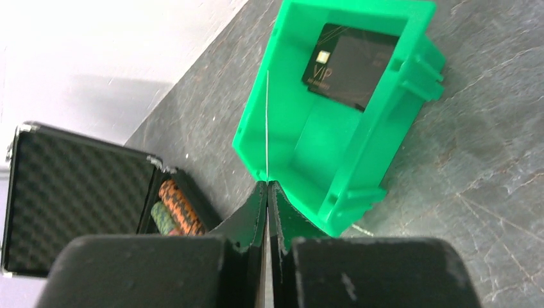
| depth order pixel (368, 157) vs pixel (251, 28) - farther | Pixel (251, 28). |
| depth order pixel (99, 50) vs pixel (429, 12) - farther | Pixel (99, 50). |
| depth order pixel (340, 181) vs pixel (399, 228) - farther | Pixel (399, 228). |
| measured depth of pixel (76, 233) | 501 millimeters. |
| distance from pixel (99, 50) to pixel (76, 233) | 327 millimeters. |
